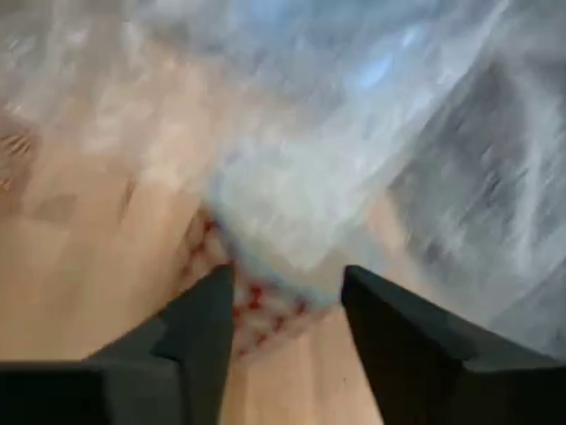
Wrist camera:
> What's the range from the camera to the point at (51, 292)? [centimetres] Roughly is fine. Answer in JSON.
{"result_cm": 19}
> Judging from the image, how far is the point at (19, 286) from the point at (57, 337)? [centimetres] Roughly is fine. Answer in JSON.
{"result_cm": 3}
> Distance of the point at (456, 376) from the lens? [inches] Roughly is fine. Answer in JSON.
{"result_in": 2}
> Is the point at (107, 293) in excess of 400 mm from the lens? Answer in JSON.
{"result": false}
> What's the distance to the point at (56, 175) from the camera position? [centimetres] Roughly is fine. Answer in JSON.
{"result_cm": 25}
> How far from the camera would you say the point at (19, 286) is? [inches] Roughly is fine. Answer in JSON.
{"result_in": 7}
